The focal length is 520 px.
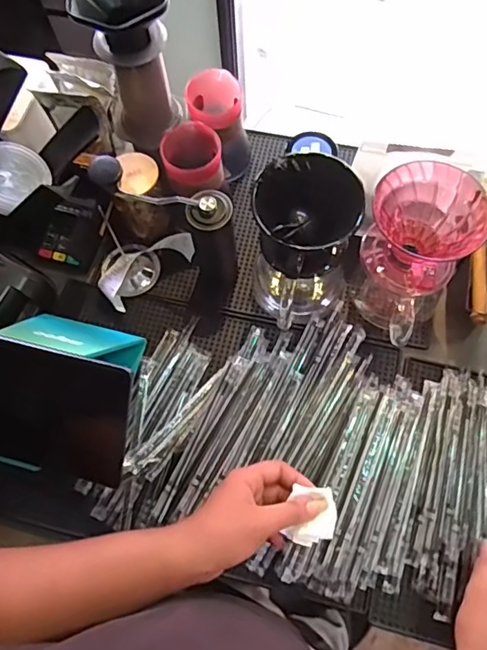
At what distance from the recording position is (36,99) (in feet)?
2.227

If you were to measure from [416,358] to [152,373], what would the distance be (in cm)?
32.5

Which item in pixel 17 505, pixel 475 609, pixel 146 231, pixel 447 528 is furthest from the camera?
pixel 146 231

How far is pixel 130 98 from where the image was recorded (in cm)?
64.0

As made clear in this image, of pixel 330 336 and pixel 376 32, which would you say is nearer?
pixel 330 336

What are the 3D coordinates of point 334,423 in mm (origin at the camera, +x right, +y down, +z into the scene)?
(103, 111, 593)

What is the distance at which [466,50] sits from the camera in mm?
1976

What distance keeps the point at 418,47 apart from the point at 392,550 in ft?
6.719

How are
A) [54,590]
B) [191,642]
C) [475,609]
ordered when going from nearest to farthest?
[191,642] → [54,590] → [475,609]

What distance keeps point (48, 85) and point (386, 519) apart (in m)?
0.719

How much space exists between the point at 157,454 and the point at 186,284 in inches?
8.93

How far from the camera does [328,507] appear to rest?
48.5 cm

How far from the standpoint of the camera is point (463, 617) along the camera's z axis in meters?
0.476

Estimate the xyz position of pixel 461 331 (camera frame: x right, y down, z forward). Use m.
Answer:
(0.276, 0.008, 0.653)

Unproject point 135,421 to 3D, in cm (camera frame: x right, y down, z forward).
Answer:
(-12.4, 11.0, 60.3)

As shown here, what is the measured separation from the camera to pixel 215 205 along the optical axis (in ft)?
1.815

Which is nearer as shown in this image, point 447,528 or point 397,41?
point 447,528

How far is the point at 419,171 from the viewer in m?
0.536

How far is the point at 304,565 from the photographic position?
0.541m

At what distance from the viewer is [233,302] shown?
2.241 feet

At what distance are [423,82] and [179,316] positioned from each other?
1774mm

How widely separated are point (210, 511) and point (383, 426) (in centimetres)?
22.9

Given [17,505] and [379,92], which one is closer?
[17,505]
